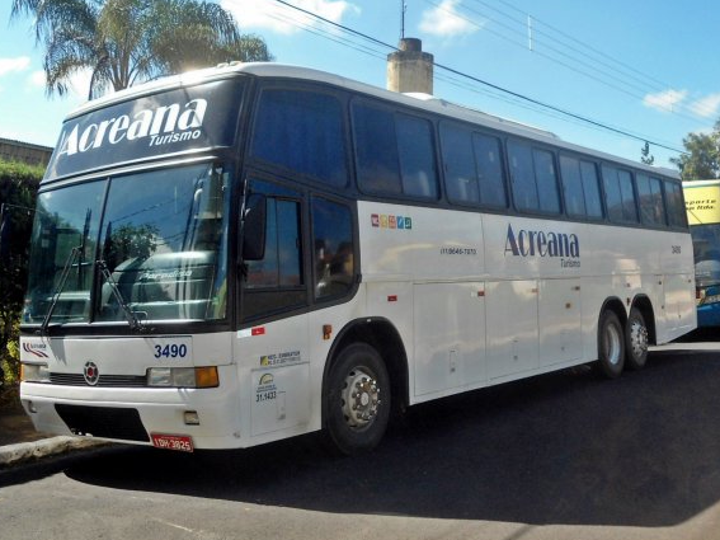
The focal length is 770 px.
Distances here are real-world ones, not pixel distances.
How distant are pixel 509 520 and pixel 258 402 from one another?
6.70ft

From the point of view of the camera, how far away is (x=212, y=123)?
19.9 feet

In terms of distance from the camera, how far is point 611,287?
11696mm

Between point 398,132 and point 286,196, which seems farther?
point 398,132

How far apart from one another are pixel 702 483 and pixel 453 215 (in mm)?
3691

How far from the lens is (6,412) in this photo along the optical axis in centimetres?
881

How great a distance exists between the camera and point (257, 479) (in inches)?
249

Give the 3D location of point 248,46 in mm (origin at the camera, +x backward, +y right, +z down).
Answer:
(-20057, -2898, -5802)

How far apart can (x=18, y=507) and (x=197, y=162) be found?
9.44ft

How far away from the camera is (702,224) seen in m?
17.4

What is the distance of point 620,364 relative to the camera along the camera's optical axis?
39.1 ft

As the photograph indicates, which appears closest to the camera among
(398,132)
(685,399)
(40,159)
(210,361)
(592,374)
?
(210,361)

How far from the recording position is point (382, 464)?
6.70 metres

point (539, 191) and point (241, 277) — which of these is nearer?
point (241, 277)

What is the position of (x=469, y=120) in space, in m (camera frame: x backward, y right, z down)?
(-8.97, 1.28, -1.75)

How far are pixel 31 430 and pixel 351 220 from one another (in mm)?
4065

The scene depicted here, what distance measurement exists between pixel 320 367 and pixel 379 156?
2228 mm

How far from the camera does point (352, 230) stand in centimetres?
696

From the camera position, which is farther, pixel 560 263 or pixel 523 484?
pixel 560 263

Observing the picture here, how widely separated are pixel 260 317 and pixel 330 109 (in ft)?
7.14

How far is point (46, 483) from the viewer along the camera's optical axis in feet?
20.8

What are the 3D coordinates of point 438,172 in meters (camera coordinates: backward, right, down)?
(-8.28, 0.85, -1.05)

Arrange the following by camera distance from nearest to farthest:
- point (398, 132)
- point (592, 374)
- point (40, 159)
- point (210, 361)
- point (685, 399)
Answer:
point (210, 361), point (398, 132), point (685, 399), point (592, 374), point (40, 159)
